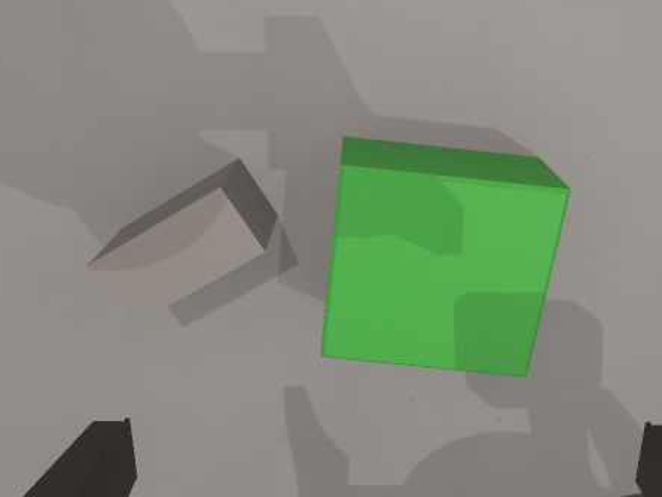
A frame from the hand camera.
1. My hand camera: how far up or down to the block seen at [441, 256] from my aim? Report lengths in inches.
up by 0.4 in
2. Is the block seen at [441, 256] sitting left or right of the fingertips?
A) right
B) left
A) right
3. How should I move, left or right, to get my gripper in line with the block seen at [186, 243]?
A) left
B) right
A) left
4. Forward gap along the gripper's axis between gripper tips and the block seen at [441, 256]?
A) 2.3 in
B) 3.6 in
A) 2.3 in
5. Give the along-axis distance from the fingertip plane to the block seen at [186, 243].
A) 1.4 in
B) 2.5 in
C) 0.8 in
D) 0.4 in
B) 2.5 in
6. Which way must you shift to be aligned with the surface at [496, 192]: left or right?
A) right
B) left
A) right
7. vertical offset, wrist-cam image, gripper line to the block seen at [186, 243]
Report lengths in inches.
up by 0.4 in
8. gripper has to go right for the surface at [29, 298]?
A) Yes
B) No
B) No
